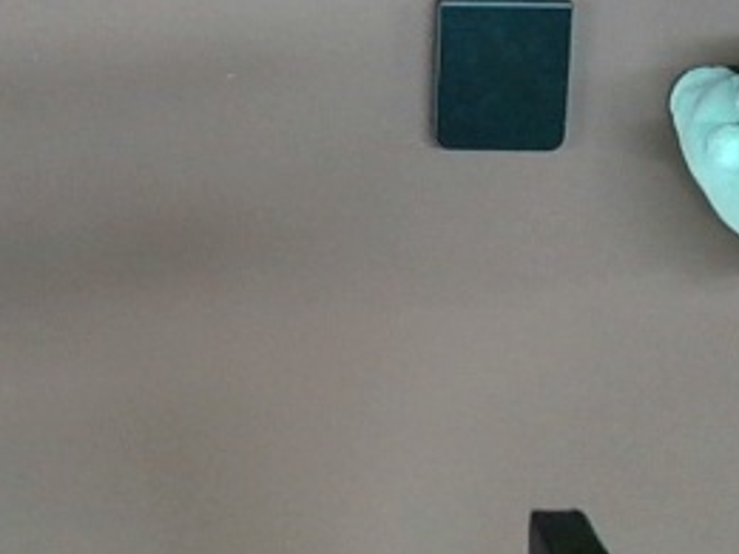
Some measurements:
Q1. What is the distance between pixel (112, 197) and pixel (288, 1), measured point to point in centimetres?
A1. About 15.3 cm

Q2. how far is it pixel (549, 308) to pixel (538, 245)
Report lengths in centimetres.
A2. About 3.9 cm

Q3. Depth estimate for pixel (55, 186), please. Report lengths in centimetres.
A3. About 62.4 cm

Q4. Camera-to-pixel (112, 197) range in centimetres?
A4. About 62.7 cm

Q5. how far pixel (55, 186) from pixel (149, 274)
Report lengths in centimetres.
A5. About 7.5 cm

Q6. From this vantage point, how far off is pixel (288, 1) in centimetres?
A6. About 59.1 cm

